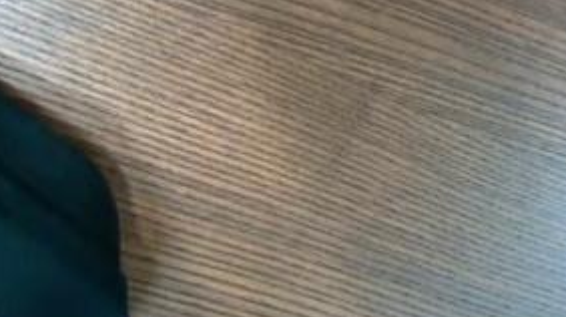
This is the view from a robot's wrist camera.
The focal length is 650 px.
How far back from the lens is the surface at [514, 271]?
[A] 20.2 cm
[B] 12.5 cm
[A] 20.2 cm
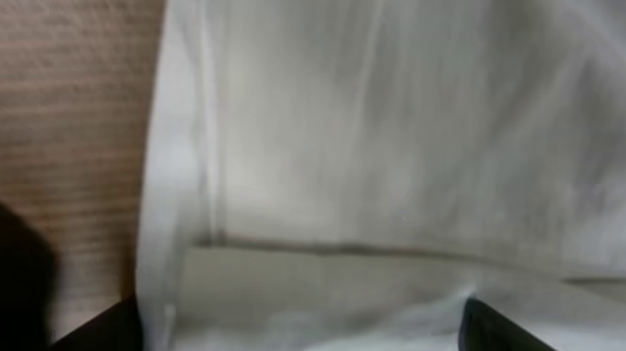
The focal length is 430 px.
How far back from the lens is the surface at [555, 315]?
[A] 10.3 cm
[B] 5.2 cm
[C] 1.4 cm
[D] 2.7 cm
[A] 10.3 cm
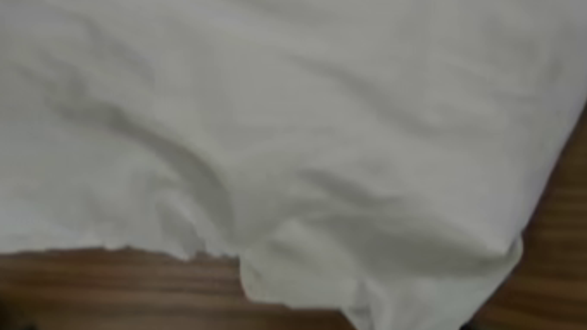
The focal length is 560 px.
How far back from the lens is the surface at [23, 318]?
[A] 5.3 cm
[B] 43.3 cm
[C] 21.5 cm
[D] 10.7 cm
[B] 43.3 cm
